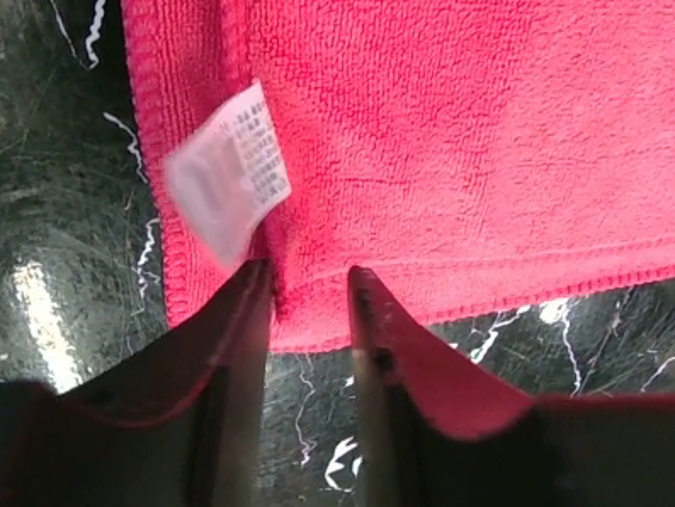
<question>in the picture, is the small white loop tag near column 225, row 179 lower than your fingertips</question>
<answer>no</answer>
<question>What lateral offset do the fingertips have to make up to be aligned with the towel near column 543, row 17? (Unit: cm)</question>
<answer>5 centimeters right</answer>
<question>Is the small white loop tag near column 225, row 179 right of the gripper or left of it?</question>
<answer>left</answer>
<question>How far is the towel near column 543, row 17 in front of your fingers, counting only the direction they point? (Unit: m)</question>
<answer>about 0.04 meters</answer>
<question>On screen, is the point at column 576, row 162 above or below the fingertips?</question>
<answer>above</answer>
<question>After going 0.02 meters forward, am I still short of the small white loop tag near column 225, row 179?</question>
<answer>no</answer>
